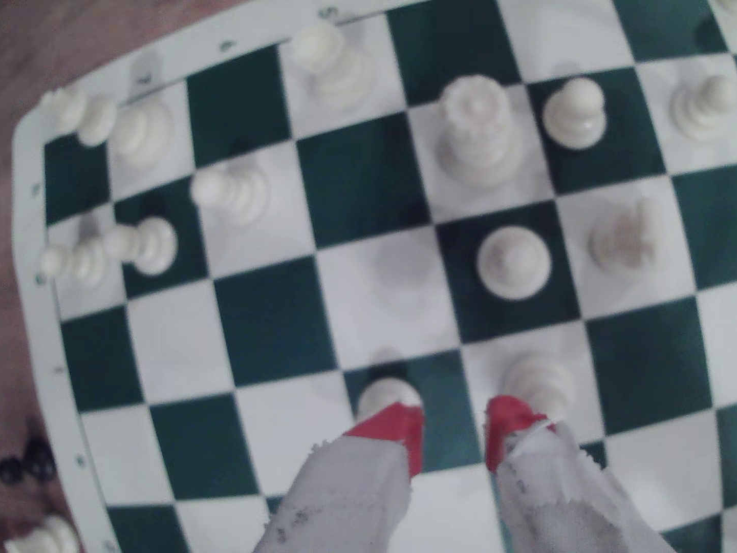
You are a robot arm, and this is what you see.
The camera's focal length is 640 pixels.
* **point <571, 162> depth (from camera):** 18.0 cm
* **point <593, 184> depth:** 17.8 cm
* **estimated depth of point <125, 38>:** 21.7 cm
* **measured distance point <400, 234> to point <571, 162>:** 5.6 cm
